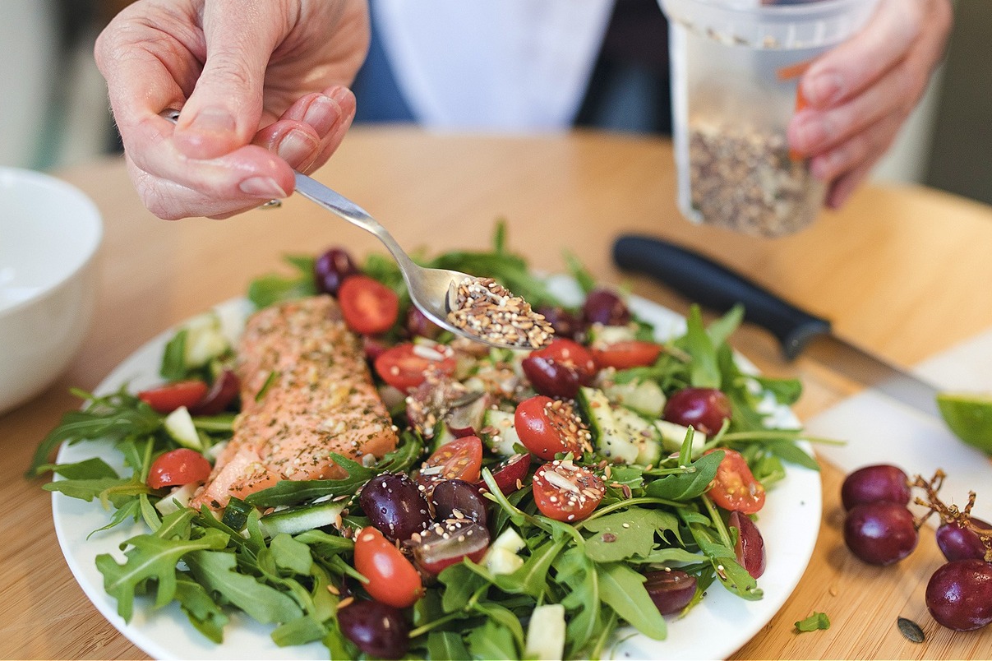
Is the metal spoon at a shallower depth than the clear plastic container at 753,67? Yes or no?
Yes

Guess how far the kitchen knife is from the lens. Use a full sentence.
The z-distance from the camera to the kitchen knife is 21.8 inches.

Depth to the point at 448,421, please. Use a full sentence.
The point at 448,421 sits 17.7 inches from the camera.

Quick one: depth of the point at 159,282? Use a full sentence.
The point at 159,282 appears at a camera distance of 23.6 inches.

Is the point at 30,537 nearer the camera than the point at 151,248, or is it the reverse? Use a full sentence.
Depth-wise, of the point at 30,537 and the point at 151,248, the nearer is the point at 30,537.

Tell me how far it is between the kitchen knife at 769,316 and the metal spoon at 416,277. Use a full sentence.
Taking depth into account, the kitchen knife at 769,316 and the metal spoon at 416,277 are 7.3 inches apart.

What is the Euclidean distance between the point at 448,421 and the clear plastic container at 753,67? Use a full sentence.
A straight line from the point at 448,421 to the clear plastic container at 753,67 would be 7.8 inches long.

